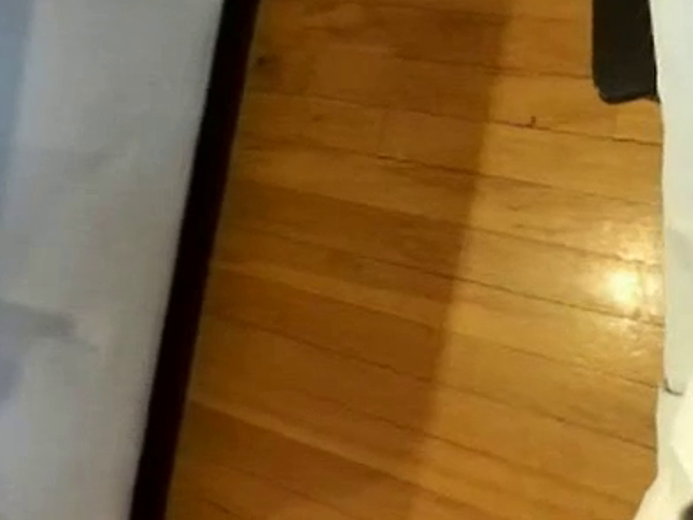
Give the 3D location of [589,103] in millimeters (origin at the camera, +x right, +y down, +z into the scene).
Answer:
(277, -179, 1464)

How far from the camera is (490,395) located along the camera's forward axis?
1532 mm

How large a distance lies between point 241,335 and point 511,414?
488mm

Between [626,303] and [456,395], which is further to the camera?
[456,395]

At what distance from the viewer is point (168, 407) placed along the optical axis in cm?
192.4

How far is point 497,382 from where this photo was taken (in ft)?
5.004

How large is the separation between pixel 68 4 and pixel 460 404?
678 millimetres

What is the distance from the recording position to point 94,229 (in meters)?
1.760

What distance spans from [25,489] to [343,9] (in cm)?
74.4

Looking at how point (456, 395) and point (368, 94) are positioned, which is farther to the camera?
point (368, 94)

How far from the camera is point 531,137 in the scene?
1.521 metres

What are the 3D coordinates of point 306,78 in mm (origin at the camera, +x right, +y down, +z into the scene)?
(-48, -245, 1812)

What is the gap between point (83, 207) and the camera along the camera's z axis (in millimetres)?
1746

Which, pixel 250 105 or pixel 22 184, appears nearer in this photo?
pixel 22 184

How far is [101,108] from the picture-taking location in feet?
5.713

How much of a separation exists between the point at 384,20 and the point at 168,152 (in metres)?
0.351

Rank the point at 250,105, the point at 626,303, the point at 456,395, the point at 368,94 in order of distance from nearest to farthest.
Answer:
the point at 626,303 → the point at 456,395 → the point at 368,94 → the point at 250,105

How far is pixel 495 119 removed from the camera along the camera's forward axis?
61.57 inches

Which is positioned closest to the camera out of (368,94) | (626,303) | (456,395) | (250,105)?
(626,303)

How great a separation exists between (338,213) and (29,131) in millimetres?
381

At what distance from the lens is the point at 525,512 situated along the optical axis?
147.8cm

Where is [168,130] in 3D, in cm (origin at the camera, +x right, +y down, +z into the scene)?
(-22.9, -17.3, 183.1)

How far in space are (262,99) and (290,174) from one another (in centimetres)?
12.6
